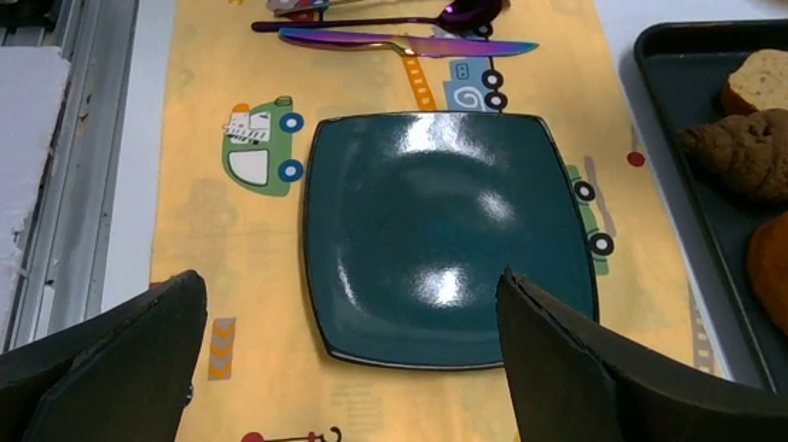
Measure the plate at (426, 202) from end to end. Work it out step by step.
Real span ≈ 18.5 cm
Endpoints: (303, 240), (586, 240)
Apparent span = 586 − 303 = 283 px
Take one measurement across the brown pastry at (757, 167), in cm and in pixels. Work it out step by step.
Real span ≈ 6.3 cm
Endpoints: (748, 116), (763, 201)
Apparent span = √((763 − 748)² + (201 − 116)²) = 86 px
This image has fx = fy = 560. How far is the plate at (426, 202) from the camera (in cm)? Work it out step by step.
Depth = focal length × real span / apparent span = 560 × 18.5 / 283 = 36.6 cm
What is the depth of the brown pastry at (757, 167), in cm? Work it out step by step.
Depth = focal length × real span / apparent span = 560 × 6.3 / 86 = 41.0 cm
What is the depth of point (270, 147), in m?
0.411
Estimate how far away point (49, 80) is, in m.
0.424
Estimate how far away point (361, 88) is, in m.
0.439
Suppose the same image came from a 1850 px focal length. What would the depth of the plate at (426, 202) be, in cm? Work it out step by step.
Depth = focal length × real span / apparent span = 1850 × 18.5 / 283 = 120.9 cm
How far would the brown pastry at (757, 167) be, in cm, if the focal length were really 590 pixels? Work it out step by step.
Depth = focal length × real span / apparent span = 590 × 6.3 / 86 = 43.2 cm
